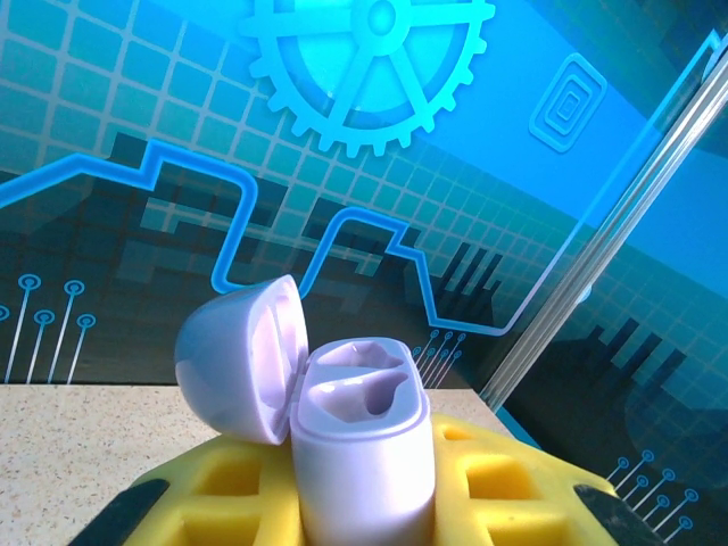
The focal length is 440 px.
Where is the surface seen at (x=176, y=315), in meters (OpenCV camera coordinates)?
(-0.218, 0.051, 0.516)

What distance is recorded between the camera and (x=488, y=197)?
65.5 cm

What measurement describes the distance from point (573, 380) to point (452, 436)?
88.1 centimetres

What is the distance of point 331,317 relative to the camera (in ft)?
2.083

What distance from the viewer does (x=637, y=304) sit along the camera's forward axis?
78.2 cm

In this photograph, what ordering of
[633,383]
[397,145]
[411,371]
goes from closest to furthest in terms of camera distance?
[411,371] → [397,145] → [633,383]

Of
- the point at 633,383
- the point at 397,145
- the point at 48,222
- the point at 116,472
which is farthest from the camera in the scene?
the point at 633,383

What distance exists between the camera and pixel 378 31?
1.487ft

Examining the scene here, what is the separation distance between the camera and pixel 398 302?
0.685 m

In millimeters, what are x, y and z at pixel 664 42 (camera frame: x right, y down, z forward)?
(448, -342, 652)

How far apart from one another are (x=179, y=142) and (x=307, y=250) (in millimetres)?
197

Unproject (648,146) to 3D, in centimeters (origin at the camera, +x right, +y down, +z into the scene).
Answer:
(50.0, -22.1, 76.9)

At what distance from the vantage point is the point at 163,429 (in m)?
0.497

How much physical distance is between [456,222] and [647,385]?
449 millimetres

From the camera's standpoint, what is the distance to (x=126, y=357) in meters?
0.512

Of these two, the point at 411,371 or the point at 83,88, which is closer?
the point at 411,371

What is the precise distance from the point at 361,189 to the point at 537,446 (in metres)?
0.656

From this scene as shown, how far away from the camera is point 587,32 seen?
0.578 m

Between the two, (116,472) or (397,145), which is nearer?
(116,472)

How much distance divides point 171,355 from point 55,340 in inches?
4.81

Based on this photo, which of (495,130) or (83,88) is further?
(495,130)

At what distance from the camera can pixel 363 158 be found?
52.5 cm

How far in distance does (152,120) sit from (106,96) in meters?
0.040
